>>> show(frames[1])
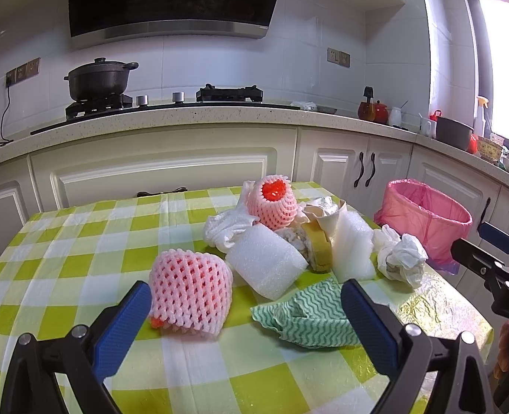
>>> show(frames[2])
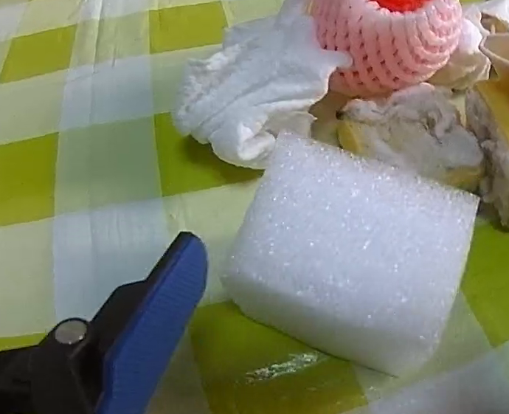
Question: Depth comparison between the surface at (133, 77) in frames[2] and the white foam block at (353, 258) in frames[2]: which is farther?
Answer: the surface at (133, 77) in frames[2]

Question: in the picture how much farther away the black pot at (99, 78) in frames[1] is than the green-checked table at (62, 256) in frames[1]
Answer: 0.229 m

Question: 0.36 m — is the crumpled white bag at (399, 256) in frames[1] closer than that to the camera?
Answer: yes

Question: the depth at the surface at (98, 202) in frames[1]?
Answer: 0.493 m

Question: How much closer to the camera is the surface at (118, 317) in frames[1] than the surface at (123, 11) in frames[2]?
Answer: 0.242 m

